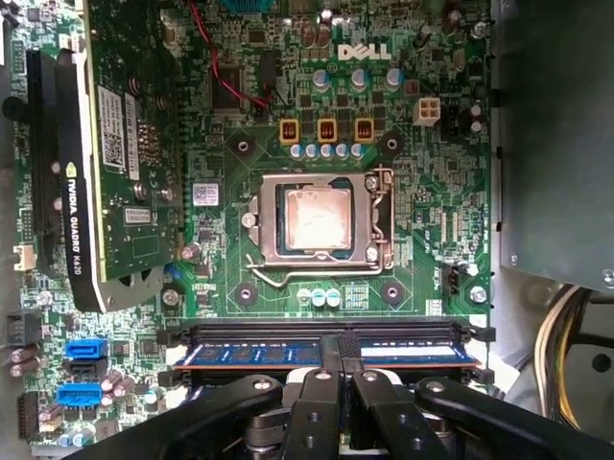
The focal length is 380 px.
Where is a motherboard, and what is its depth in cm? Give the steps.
Location: (284, 162)
Edges: (17, 227), (489, 227)
Size in the image = 489 - 17 = 472 px
Real size ≈ 24.3 cm
Depth = focal length · real size / size in the image = 380 · 24.3 / 472 = 19.6 cm
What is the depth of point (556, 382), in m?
0.193
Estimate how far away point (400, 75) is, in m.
0.181
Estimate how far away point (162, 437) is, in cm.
8.3
